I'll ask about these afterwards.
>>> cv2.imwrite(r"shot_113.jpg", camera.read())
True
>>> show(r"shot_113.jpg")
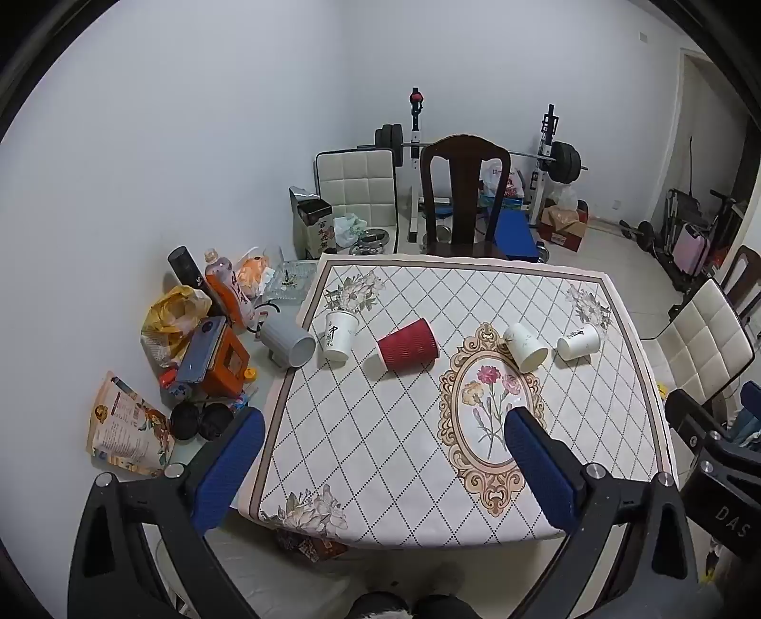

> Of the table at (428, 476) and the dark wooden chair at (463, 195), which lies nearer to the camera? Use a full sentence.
In the depth comparison of the table at (428, 476) and the dark wooden chair at (463, 195), the closer one is the table.
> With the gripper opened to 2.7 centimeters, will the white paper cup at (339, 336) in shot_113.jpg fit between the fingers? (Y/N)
N.
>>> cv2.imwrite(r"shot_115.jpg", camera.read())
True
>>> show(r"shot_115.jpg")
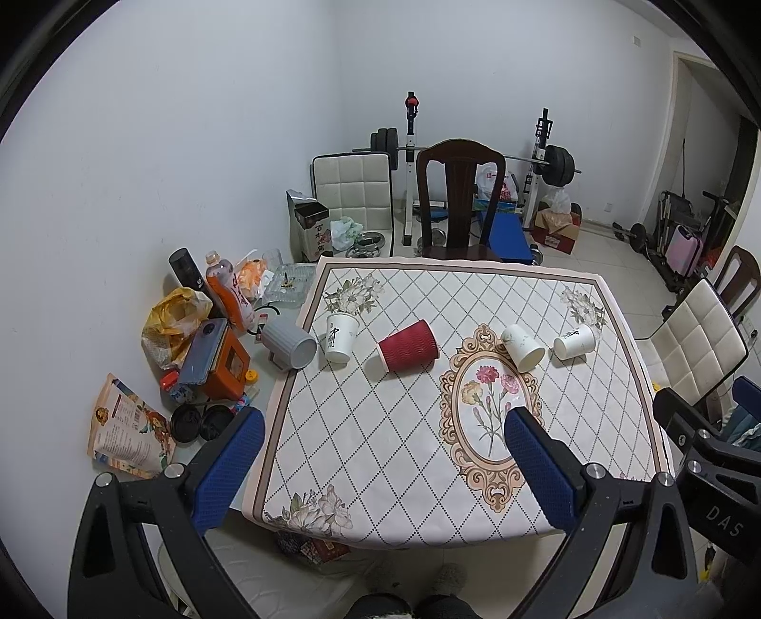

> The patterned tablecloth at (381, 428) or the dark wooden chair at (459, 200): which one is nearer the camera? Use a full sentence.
Between the patterned tablecloth at (381, 428) and the dark wooden chair at (459, 200), the one more in the foreground is the patterned tablecloth.
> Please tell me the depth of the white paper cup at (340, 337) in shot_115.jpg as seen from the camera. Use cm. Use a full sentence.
The white paper cup at (340, 337) in shot_115.jpg appears at a camera distance of 58.6 centimeters.
